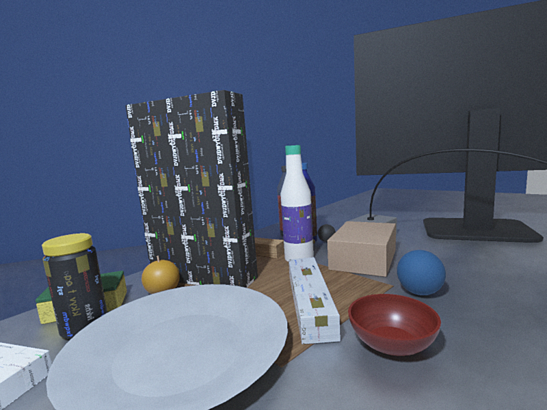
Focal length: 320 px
### Does the camera see the ball seen at <325, 232> at a greater distance than the plate seen at <170, 351>? Reply YES or NO.
YES

### In terms of depth, which comes first from the camera: pixel <135, 106> or the jar seen at <74, 282>? Answer in a sentence.
That's the jar seen at <74, 282>.

### distance camera pixel <137, 281>
Answer in a sentence.
I'd estimate 60.0 centimetres.

### Tell me the distance between the camera and the box seen at <195, 186>. Tell me briefly.
Estimated at 51.8 centimetres.

### Could you estimate how far pixel <362, 204> is from the camera? Answer in a sentence.
It's about 114.7 centimetres away.

### What's the straight distance from the jar seen at <74, 282> over to the box seen at <195, 186>? Tell me briefly.
Best guess: 21.5 centimetres.

### Check which of pixel <339, 304> and pixel <176, 207> is farther from the camera. Answer in a sentence.
Pixel <176, 207> is further.

